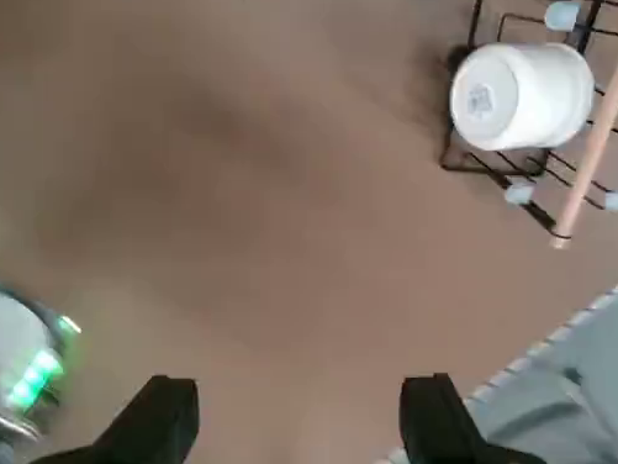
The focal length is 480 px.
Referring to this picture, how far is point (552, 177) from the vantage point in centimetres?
58.8

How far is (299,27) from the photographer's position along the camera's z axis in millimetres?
491

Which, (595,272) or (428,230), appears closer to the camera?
(428,230)

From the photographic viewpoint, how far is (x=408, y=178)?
580 mm

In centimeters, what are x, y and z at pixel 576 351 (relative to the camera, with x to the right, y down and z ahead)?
(107.7, 48.0, 185.4)

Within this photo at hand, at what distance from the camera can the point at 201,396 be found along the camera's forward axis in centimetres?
74.5

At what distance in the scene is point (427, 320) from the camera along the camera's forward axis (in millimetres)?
695

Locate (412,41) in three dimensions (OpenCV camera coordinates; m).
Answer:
(0.110, -0.203, 0.502)

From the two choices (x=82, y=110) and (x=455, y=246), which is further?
(x=455, y=246)

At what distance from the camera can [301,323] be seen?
2.250 feet

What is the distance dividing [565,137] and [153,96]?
0.413m

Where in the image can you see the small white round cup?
(522, 96)

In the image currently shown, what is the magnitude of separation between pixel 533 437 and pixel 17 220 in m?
1.418

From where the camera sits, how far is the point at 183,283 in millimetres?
639

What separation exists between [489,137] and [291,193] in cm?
25.7

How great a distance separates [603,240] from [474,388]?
31.2 centimetres

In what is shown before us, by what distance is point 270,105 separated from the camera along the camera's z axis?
1.734 ft

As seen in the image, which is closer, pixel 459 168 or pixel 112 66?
pixel 112 66
